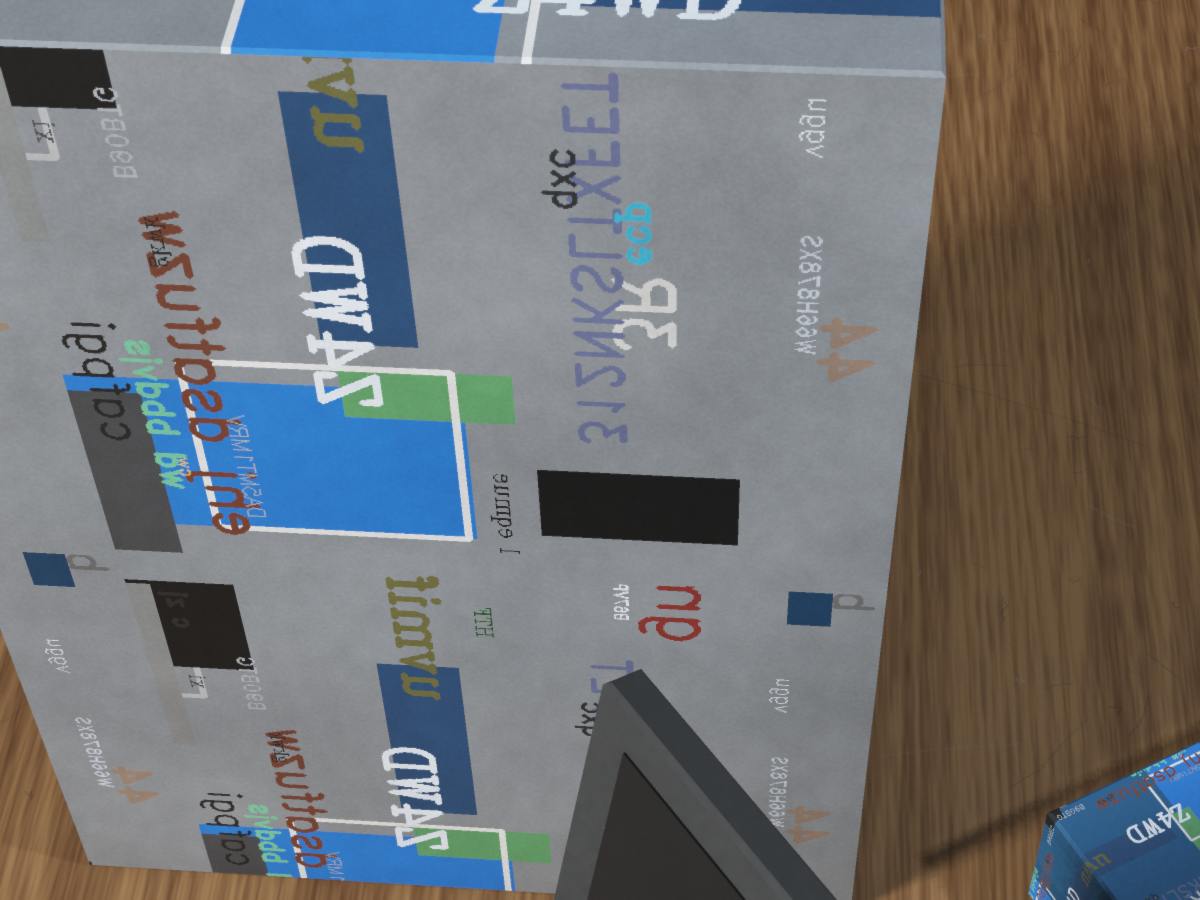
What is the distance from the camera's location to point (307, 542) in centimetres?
46.8

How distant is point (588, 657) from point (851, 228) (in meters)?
0.14

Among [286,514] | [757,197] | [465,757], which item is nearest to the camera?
[757,197]

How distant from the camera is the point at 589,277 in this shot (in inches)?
15.85

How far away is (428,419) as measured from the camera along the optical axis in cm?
43.5

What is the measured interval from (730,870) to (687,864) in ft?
0.04

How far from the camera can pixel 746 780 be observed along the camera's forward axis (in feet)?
1.71

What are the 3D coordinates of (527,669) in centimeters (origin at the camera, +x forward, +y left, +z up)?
(49.6, 1.6, -4.9)

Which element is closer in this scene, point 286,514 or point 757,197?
point 757,197

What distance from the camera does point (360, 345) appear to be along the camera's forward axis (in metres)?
0.42

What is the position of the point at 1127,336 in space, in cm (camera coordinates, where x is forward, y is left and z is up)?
(69.3, -16.3, 3.5)

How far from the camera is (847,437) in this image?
429 mm

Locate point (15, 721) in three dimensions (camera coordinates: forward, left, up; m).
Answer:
(0.609, 0.159, -0.074)

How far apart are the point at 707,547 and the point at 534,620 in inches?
1.83

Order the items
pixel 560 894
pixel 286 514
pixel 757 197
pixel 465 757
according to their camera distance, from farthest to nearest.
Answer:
pixel 465 757 > pixel 286 514 > pixel 560 894 > pixel 757 197

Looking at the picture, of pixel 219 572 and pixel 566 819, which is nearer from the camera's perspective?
pixel 219 572

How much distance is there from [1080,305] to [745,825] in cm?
38.3

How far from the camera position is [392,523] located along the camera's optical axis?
1.511 feet

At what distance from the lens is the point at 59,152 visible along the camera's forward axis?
1.281ft

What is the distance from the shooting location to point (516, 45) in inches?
14.52

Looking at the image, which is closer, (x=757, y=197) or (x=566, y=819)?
(x=757, y=197)

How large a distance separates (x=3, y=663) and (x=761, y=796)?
0.23 meters

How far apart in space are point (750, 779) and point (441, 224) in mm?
183
